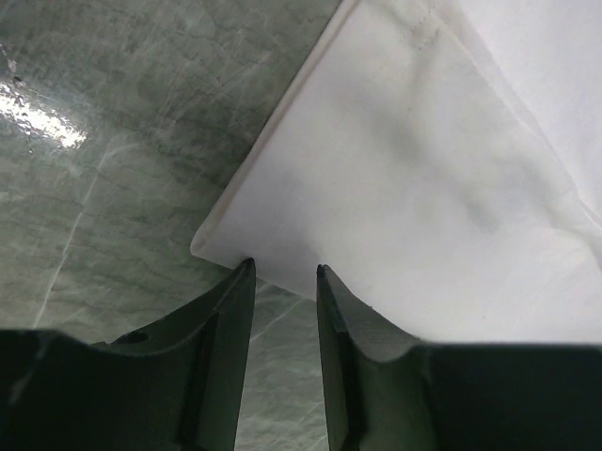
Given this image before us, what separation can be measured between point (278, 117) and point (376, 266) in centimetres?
8.7

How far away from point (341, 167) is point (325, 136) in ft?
0.049

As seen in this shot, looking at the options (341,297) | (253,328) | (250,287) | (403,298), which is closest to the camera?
(341,297)

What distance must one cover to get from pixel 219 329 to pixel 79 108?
0.078 meters

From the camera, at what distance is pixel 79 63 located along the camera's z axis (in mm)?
103

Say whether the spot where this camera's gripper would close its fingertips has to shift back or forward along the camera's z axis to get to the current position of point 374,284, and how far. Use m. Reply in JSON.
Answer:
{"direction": "forward", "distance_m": 0.034}

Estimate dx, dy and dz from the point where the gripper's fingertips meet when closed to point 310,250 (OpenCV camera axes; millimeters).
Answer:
(11, -8, 11)

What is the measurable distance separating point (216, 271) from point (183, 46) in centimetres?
8.2

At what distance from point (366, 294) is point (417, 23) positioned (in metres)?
0.120

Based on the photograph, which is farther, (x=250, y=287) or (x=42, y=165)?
(x=250, y=287)

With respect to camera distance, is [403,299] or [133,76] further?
[403,299]

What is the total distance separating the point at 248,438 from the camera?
0.205 meters

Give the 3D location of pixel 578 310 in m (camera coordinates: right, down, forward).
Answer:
(0.200, 0.059, 0.261)

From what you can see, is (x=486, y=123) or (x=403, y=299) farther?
(x=403, y=299)

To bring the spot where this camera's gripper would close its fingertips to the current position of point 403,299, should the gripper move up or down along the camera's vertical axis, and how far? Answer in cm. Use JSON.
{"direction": "down", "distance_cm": 2.0}

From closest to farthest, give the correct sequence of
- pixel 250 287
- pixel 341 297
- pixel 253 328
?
pixel 341 297
pixel 250 287
pixel 253 328

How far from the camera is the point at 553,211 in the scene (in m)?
0.196

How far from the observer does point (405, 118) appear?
5.70 inches

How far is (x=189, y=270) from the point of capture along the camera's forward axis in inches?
5.68

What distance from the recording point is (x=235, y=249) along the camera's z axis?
14.7cm

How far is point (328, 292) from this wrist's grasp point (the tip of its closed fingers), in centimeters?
4.2

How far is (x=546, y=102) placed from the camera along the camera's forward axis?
16.5 centimetres

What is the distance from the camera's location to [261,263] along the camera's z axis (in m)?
0.154

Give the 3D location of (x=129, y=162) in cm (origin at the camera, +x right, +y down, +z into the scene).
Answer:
(-5.5, -2.1, 11.9)

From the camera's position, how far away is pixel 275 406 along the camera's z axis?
200 millimetres

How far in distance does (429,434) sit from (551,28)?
178 mm

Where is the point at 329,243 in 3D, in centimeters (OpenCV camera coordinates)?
(1.3, 0.7, 16.2)
